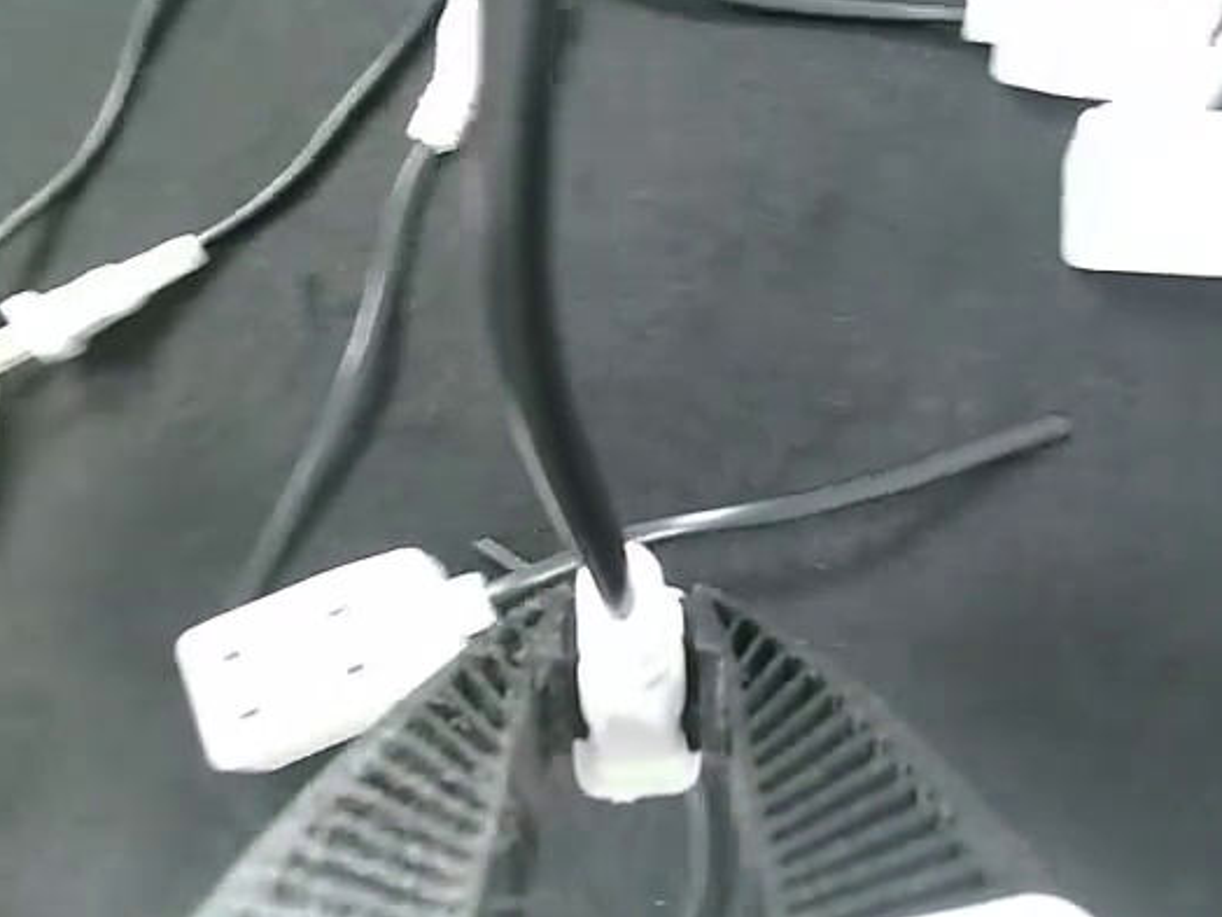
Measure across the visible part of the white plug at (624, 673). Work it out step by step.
Actual size ~ 1.2 cm
Edge pixels: (577, 678), (683, 668)
Size in the image = sqrt((683 - 577)**2 + (678 - 668)**2) = 106 px
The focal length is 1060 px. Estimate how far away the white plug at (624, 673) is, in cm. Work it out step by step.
Distance = focal length * actual size / size in the image = 1060 * 1.2 / 106 = 12.0 cm
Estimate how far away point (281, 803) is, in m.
0.212
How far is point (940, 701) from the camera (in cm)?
20.7
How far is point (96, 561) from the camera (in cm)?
22.8
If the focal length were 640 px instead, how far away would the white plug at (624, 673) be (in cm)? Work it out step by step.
Distance = focal length * actual size / size in the image = 640 * 1.2 / 106 = 7.2 cm
